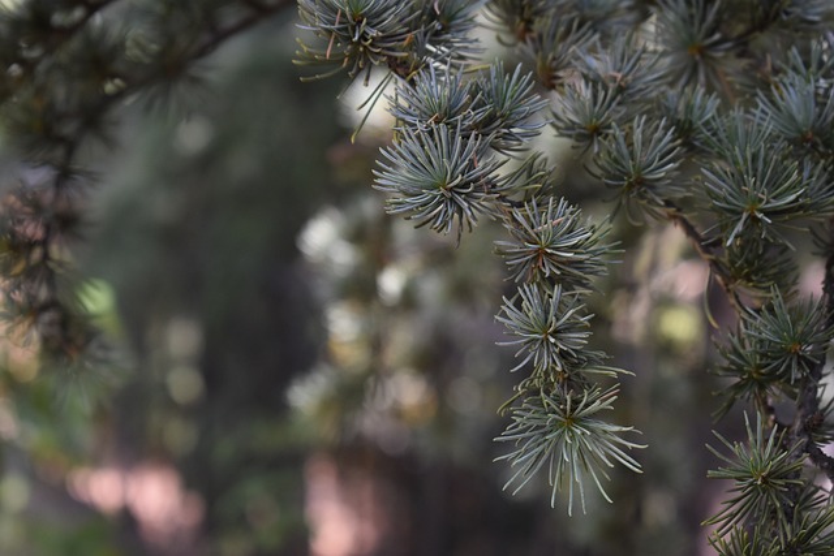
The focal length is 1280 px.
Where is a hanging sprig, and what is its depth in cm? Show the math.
Location: (567, 442)
Opposite edges: (495, 439), (644, 445)
Span in the image = √((644 − 495)² + (445 − 439)²) = 149 px
Physical span ≈ 4.5 cm
Distance from the camera = focal length × physical span / span in the image = 1280 × 4.5 / 149 = 38.7 cm
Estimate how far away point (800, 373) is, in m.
0.41
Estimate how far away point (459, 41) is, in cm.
45.1
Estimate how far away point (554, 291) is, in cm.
39.7
